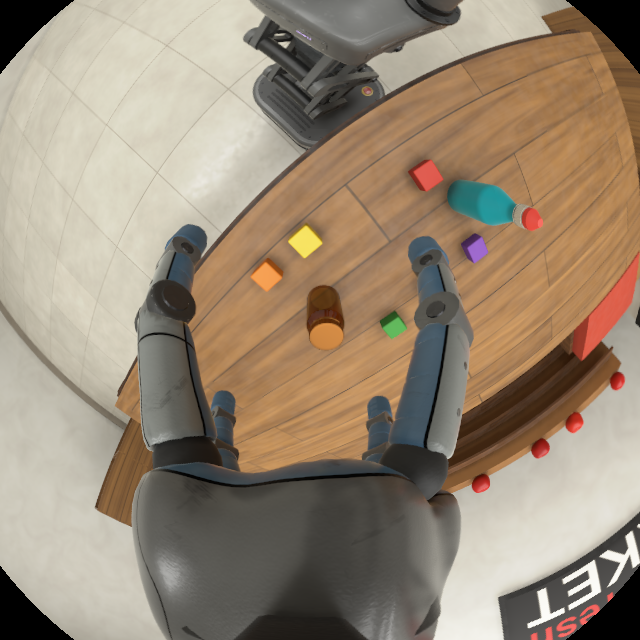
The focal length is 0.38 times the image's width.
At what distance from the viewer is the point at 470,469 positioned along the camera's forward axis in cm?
140.6

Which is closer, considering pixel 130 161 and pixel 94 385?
pixel 130 161

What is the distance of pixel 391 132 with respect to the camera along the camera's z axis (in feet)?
1.058

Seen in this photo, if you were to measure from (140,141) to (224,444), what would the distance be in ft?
5.337

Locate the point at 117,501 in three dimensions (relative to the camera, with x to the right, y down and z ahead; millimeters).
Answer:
(-1784, 1599, 1166)

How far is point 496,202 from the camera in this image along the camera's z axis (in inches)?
10.39

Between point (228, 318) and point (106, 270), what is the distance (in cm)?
157.4

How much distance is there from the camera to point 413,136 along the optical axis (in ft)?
1.063

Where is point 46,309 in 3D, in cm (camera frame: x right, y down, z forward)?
(-289.0, -11.1, 138.1)

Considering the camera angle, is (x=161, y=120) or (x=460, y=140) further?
(x=161, y=120)

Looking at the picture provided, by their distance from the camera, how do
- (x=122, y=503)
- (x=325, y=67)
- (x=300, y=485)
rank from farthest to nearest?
(x=122, y=503) > (x=325, y=67) > (x=300, y=485)

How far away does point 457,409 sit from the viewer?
0.152ft

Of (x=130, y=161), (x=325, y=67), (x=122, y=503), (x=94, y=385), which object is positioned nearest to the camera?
(x=325, y=67)

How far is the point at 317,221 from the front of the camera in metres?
0.417

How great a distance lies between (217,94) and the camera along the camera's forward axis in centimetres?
77.4

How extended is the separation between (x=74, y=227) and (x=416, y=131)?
7.007 feet

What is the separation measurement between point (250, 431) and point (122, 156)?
5.442 feet

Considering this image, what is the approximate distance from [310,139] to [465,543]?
3450 millimetres

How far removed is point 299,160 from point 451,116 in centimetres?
31.0

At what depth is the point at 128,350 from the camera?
168.2cm

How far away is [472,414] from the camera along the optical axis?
1627 millimetres

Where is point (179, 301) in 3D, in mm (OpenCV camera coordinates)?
(-38, -5, 59)
